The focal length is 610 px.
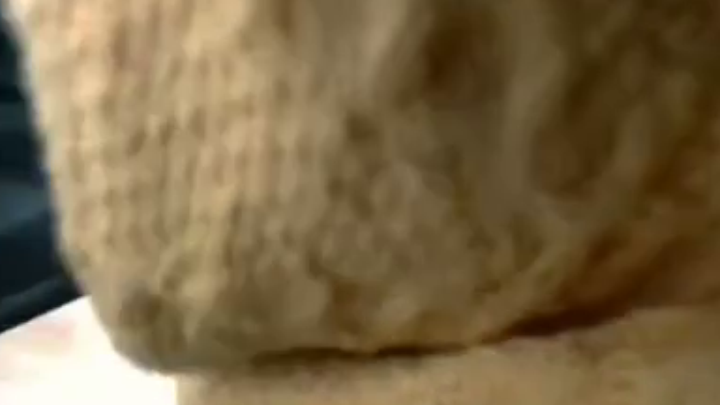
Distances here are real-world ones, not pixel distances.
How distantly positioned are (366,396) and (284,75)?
32 mm

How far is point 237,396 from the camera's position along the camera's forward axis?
6.4 centimetres

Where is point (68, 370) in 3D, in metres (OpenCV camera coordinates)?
(-0.210, 0.122, 0.458)

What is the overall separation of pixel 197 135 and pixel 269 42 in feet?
0.034

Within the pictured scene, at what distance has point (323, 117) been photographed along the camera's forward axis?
54mm

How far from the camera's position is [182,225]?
57 millimetres

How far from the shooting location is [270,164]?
5.5 cm

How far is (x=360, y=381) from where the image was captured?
0.062 m

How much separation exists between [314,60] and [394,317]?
0.026 meters

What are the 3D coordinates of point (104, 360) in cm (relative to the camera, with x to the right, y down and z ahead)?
(-17.9, 11.2, 44.3)

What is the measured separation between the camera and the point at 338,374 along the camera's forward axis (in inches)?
2.48

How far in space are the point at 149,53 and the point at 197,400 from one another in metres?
0.035

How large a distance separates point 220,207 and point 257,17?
1.7 centimetres

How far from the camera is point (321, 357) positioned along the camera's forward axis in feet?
0.209

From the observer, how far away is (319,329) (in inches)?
2.38

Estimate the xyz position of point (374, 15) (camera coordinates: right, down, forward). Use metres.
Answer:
(0.001, -0.016, 0.052)

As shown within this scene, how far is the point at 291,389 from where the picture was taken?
0.207ft
